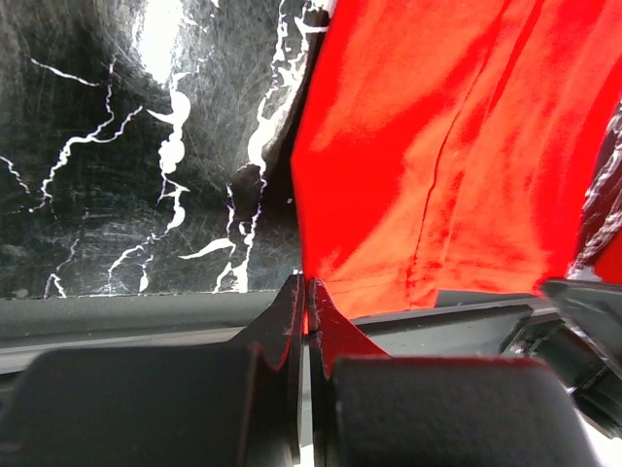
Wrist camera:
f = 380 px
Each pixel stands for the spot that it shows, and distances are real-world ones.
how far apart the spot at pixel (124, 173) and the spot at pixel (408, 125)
12 cm.

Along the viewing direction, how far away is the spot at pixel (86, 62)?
11 cm.

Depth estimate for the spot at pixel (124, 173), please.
13 cm.

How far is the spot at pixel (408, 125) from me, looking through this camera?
18 cm.

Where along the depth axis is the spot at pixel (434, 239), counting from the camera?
22 cm.

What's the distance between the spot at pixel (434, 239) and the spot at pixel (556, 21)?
13 cm.

